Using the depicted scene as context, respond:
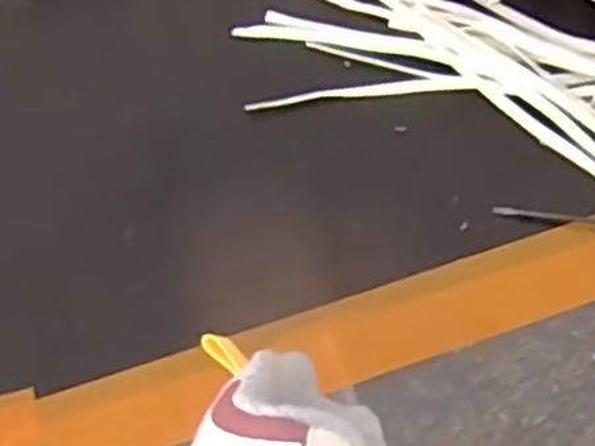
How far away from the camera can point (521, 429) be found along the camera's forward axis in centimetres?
33.7

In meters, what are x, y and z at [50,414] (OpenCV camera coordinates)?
(-0.106, 0.085, 0.384)

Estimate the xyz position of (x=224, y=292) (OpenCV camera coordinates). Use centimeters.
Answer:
(-3.3, 3.3, 40.3)

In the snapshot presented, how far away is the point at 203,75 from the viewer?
0.466m

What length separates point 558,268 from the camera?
370mm

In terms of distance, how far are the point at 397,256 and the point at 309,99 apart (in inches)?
4.13

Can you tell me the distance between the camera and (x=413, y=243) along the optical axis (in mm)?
400

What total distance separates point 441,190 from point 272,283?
0.094 meters

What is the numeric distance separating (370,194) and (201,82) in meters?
0.113

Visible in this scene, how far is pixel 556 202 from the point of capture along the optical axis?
392mm

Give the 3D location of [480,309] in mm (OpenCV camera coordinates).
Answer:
(82, 39, 365)

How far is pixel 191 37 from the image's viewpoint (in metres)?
0.484

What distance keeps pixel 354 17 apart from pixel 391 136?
3.25 inches

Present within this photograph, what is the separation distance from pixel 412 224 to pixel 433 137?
0.165 ft

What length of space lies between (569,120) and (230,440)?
0.809 ft

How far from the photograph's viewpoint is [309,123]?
0.443 m

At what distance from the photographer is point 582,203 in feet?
1.275

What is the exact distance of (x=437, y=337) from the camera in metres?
0.363
